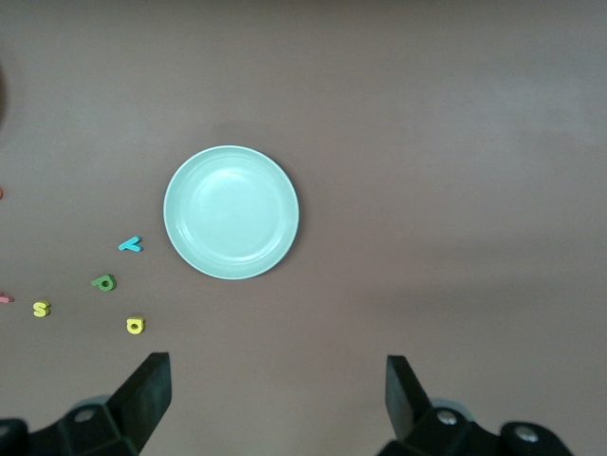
Compare the depth of point column 378, row 179 and point column 411, row 382. Which is farther?
Answer:
Point column 378, row 179
Are the camera and point column 313, row 270 separated by more than 1000 millimetres? Answer yes or no.
Answer:
No
If I drew a straight line from point column 411, row 382 to point column 378, row 179, how long would it be?
Answer:
About 453 millimetres
